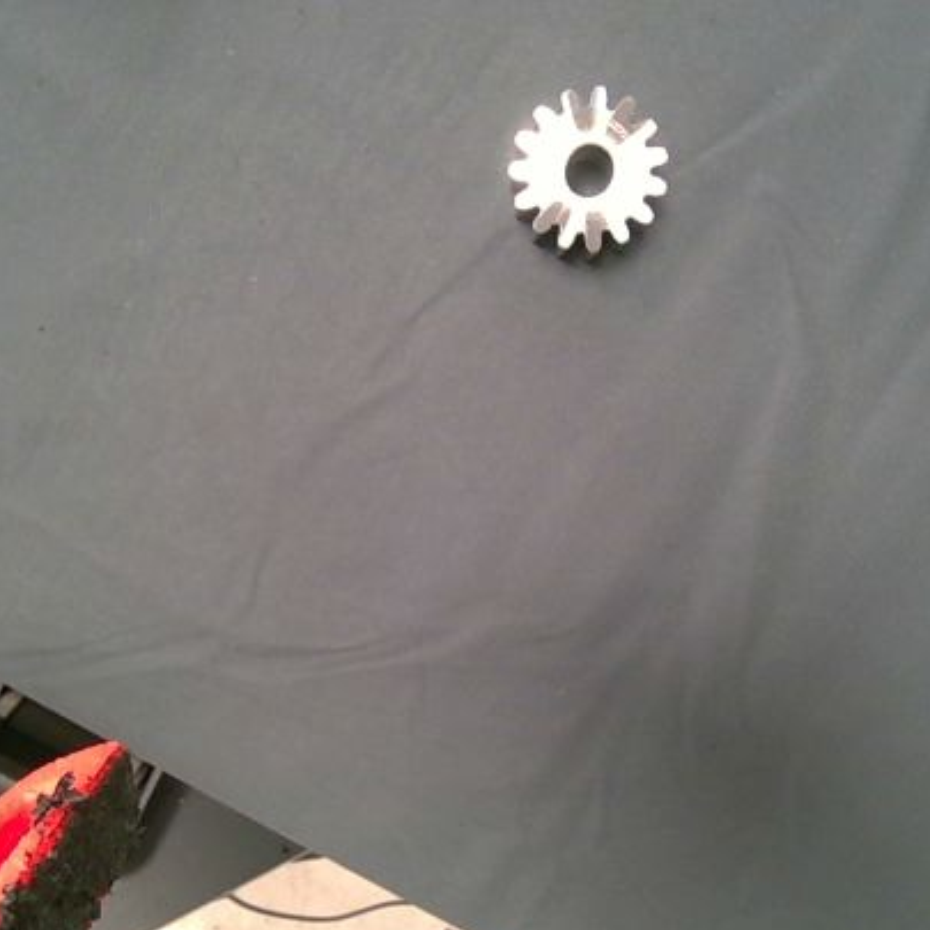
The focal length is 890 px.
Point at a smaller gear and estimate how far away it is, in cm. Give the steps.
Location: (584, 166)
Edge pixels: (533, 114), (642, 223)
Apparent size = √((642 − 533)² + (223 − 114)²) = 154 px
True size ≈ 5.1 cm
Distance from the camera = focal length × true size ÷ apparent size = 890 × 5.1 ÷ 154 = 29.5 cm
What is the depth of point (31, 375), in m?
0.335
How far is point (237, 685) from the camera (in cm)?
36.2
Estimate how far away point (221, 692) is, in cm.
36.3
